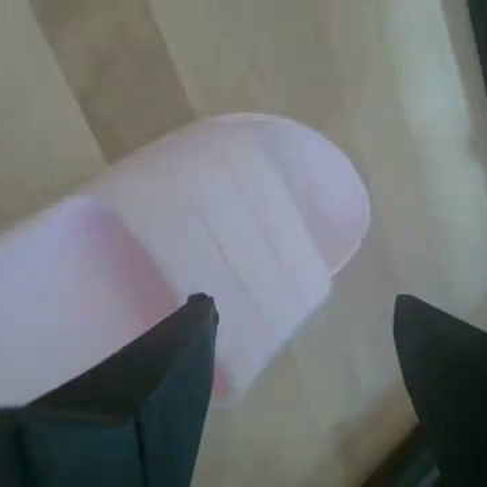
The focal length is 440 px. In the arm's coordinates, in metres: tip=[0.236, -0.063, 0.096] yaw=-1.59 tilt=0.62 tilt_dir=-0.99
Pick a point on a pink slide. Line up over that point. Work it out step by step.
Pink slide: at (225, 215)
Going straight down, the gripper lands at: (169, 274)
Offset right in the picture ≈ 0.009 m
Offset up in the picture ≈ 0.027 m
Picture right, in the arm's axes = (cos(yaw), sin(yaw)) = (cos(-1.59), sin(-1.59)) = (-0.019, -1.000)
Picture up, in the arm's axes = (-sin(yaw), cos(yaw)) = (1.000, -0.019)
Move = offset right * picture right + offset up * picture up = 0.009 * (-0.019, -1.000) + 0.027 * (1.000, -0.019) = (0.027, -0.010) m
Goal = tip + move = (0.236, -0.063) + (0.027, -0.010) = (0.263, -0.073) m
Length of the move = sqrt(0.027^2 + (-0.010)^2) = 0.029 m
Lined up before moving (within 0.02 m)? 0.029 >= 0.02, so no
